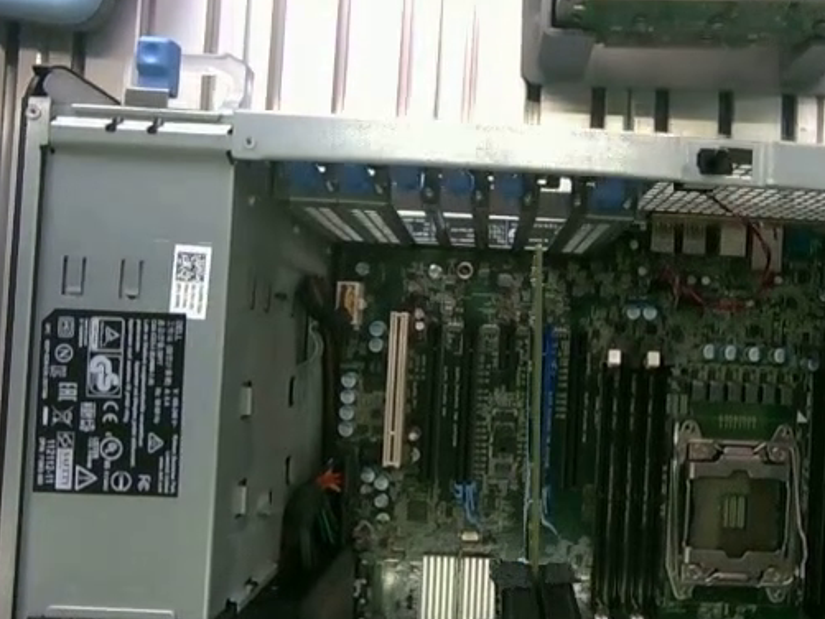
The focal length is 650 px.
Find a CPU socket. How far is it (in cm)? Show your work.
Location: (735, 519)
Edges: (733, 584), (740, 441)
Apparent size = sqrt((740 - 733)**2 + (584 - 441)**2) = 143 px
Physical size ~ 8.2 cm
Distance = focal length * physical size / apparent size = 650 * 8.2 / 143 = 37.3 cm
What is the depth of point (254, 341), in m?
0.258
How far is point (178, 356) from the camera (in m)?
0.226
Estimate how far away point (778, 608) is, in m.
0.374
